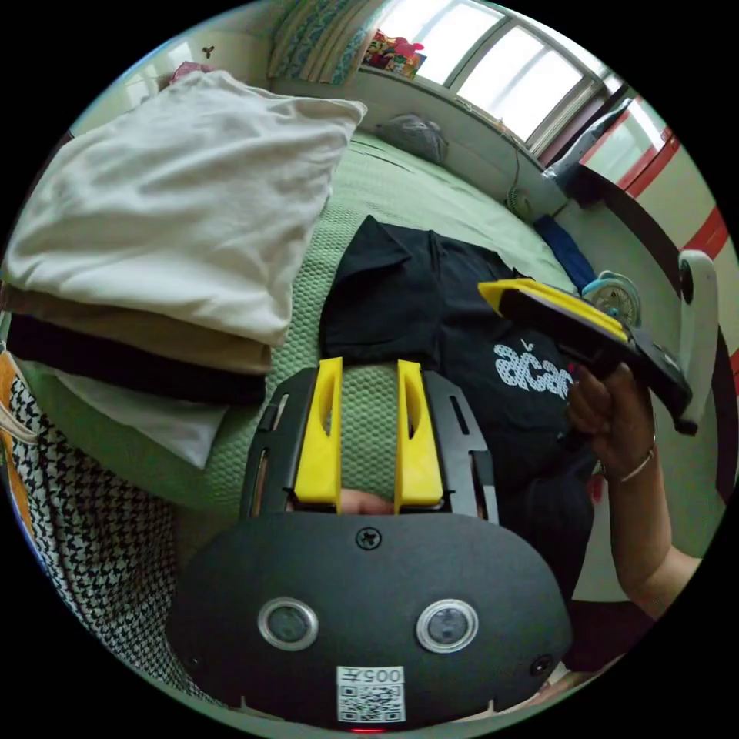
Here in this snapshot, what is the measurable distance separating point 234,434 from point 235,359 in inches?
3.42

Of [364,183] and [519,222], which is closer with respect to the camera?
[364,183]

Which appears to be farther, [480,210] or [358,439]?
[480,210]

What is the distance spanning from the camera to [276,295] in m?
0.19

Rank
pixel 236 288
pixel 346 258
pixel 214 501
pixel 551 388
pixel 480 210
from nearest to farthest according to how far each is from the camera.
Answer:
pixel 236 288
pixel 214 501
pixel 346 258
pixel 551 388
pixel 480 210

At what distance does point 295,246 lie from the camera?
18.9 centimetres

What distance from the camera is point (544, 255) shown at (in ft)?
3.37

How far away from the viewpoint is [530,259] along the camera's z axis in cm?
77.2

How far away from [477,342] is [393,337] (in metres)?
0.17

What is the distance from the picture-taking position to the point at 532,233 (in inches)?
49.17

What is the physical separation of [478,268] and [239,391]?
0.57 metres

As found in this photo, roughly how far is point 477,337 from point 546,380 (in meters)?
0.25

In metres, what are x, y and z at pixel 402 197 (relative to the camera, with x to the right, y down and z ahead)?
(0.080, -0.507, 0.491)

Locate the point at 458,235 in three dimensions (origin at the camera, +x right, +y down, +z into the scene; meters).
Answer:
(0.238, -0.395, 0.512)

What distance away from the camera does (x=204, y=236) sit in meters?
0.12

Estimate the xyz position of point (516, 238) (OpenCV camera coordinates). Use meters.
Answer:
(0.772, -0.744, 0.881)

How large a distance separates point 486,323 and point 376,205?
0.36m

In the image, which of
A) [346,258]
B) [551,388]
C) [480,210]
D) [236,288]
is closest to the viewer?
[236,288]

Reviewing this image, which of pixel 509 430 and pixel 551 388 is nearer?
pixel 509 430

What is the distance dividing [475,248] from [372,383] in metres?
0.52

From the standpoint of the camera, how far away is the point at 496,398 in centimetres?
33.9

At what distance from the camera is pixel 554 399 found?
41.5 centimetres

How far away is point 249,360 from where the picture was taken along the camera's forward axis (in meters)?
0.18
